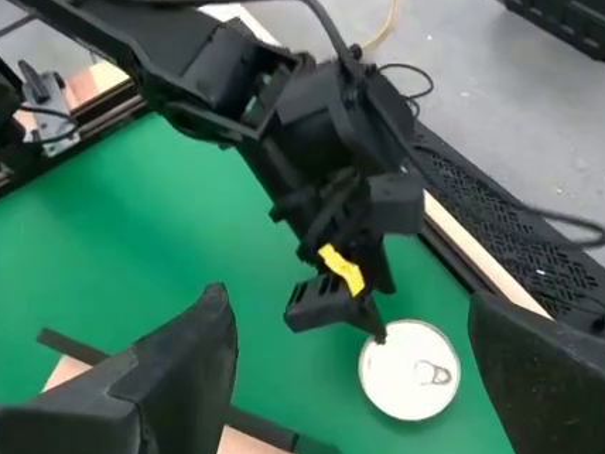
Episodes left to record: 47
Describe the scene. A black robot arm with a yellow mark near its gripper reaches over a green surface. A round, pale can with a pull tab sits beside the gripper. Dark gripper fingers show at the bottom of the view, and a grey floor is visible beyond the table edge.
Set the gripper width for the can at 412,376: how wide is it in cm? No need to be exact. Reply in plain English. Something like 9 cm.
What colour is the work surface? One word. Green
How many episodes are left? 47 episodes
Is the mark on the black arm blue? No, the mark on the arm is yellow.
